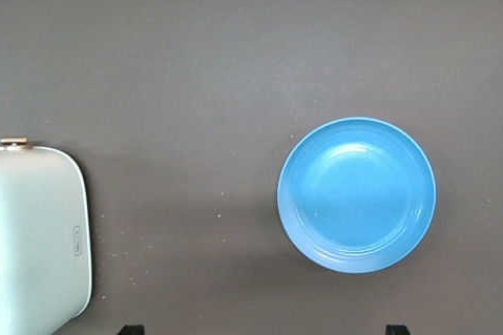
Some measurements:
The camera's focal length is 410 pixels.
1. With col = 1 - int(2 * x / width), which index would the blue plate at pixel (357, 183) get, column 0 or column 1? Return JSON.
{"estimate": "column 0"}
2. Is the white toaster closer to the image's right edge than to its left edge? Return JSON.
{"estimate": "no"}
